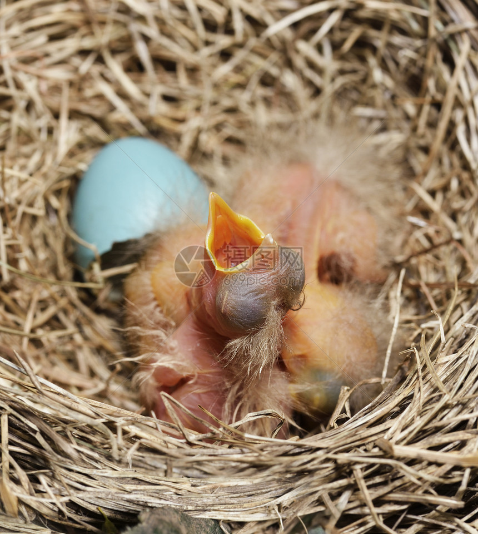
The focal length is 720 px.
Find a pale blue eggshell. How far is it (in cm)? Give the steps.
Pixel: (135, 195)
Endpoints: (71, 221), (193, 172)
Apparent span = sqrt((193 - 71)^2 + (221 - 172)^2) = 131 px
Real span ≈ 2.1 cm
Distance from the camera = focal length * real span / apparent span = 720 * 2.1 / 131 = 11.5 cm
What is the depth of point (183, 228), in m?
0.12
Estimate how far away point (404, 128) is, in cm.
13.6
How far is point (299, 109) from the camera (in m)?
0.14
